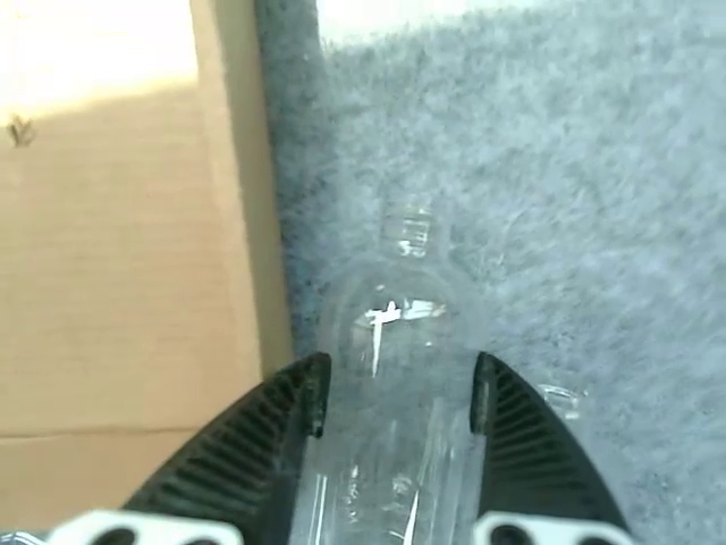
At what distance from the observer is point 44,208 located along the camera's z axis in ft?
0.416

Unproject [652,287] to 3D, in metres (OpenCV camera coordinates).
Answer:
(0.069, 0.004, 0.128)

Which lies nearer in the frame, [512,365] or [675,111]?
[675,111]

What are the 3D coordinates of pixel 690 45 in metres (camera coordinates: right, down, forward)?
(0.068, -0.049, 0.111)

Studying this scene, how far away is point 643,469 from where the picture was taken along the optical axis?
0.474 ft

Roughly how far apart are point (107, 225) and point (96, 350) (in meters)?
0.036

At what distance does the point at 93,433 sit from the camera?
0.146 metres

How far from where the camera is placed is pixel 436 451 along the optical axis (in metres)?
0.145

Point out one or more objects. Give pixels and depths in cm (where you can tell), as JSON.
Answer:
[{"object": "clear bottle", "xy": [403, 329]}, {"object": "cardboard box", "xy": [126, 227], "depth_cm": 12.8}]

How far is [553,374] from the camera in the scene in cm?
13.6

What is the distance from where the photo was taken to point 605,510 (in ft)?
0.261

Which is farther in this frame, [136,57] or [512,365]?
[512,365]

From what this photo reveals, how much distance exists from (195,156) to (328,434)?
8.2 centimetres

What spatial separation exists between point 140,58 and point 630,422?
0.504ft

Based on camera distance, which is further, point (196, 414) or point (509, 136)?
point (196, 414)

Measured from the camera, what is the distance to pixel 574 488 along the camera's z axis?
0.084 meters

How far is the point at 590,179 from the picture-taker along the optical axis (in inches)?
4.75
